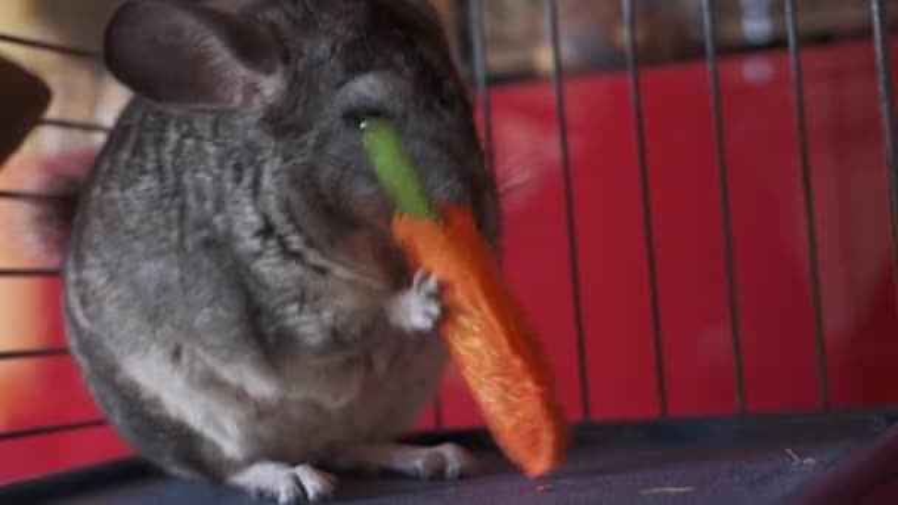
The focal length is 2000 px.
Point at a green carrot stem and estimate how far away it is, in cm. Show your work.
Location: (395, 169)
Opposite edges: (368, 120), (424, 217)
Size in pixels = sqrt((424 - 368)**2 + (217 - 120)**2) = 112 px
True size ~ 4.4 cm
Distance = focal length * true size / size in pixels = 2000 * 4.4 / 112 = 78.6 cm
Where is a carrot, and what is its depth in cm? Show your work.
Location: (474, 312)
Opposite edges: (377, 120), (554, 465)
Size in pixels = sqrt((554 - 377)**2 + (465 - 120)**2) = 388 px
True size ~ 15.0 cm
Distance = focal length * true size / size in pixels = 2000 * 15.0 / 388 = 77.3 cm
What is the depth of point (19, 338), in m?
1.160
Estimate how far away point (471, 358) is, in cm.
77.3
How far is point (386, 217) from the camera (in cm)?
81.5
